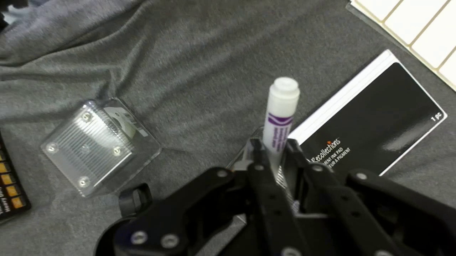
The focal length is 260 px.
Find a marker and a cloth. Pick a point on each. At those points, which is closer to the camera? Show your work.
Marker: pixel (284, 89), depth ~ 12.8 cm
Cloth: pixel (189, 57), depth ~ 36.9 cm
Depths: 12.8 < 36.9
Closer to the camera: marker
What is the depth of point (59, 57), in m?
0.358
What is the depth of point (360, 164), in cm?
35.9
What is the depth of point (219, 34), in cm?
37.0
